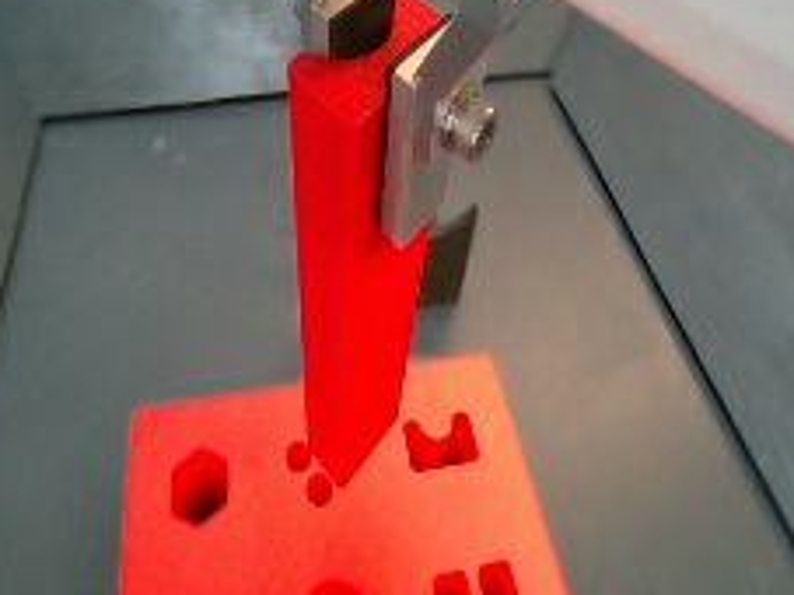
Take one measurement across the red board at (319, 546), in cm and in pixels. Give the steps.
Actual size ≈ 22.8 cm
Edge pixels: (124, 546), (550, 546)
Size in the image = 550 − 124 = 426 px
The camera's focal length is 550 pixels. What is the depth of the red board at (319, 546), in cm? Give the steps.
Depth = focal length × actual size / size in the image = 550 × 22.8 / 426 = 29.4 cm
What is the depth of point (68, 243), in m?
0.463
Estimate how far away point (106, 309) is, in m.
0.430
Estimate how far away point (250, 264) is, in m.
0.459
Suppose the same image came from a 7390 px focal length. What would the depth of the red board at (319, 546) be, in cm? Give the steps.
Depth = focal length × actual size / size in the image = 7390 × 22.8 / 426 = 395.5 cm
